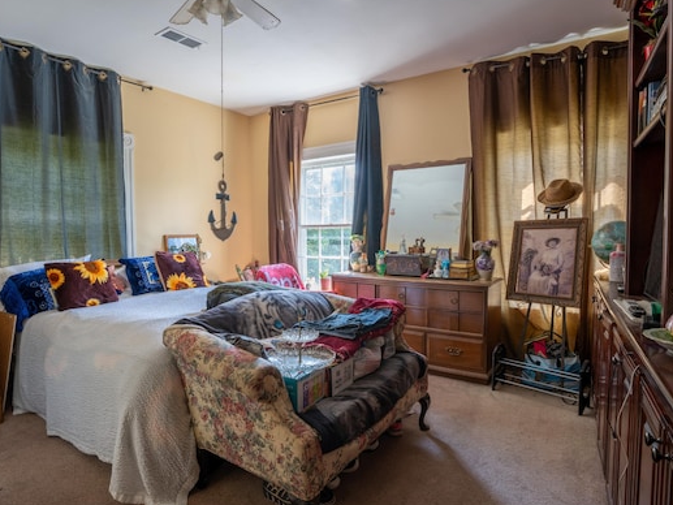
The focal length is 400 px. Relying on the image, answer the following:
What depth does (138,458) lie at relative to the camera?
172cm

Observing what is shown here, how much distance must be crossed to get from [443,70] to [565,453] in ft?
10.3

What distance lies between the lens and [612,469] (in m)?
1.64

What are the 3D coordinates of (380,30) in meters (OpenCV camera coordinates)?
(0.32, -1.60, 2.95)

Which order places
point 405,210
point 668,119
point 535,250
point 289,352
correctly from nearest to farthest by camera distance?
point 668,119 < point 289,352 < point 535,250 < point 405,210

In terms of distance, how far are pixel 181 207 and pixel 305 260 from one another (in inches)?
59.1

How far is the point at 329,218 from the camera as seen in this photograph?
458 centimetres

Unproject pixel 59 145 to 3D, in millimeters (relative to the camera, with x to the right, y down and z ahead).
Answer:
(-2235, -863, 3204)

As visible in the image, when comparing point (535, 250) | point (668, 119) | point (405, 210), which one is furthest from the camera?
point (405, 210)

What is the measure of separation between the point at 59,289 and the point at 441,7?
3.16 metres

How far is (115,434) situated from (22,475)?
0.53 meters

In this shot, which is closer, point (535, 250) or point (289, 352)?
point (289, 352)

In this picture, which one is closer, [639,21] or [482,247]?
[639,21]

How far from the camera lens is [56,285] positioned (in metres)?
2.72

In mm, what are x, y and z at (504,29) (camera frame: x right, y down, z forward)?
(1197, -1595, 2960)

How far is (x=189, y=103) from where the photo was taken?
4.30 metres

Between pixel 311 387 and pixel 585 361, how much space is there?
2263 mm

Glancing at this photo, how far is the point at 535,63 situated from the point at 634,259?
199 centimetres

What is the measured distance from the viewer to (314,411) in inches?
65.7

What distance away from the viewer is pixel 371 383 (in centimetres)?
199

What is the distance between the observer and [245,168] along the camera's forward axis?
16.5 ft

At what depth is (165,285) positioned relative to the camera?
11.0 feet

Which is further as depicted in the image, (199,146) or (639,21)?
(199,146)
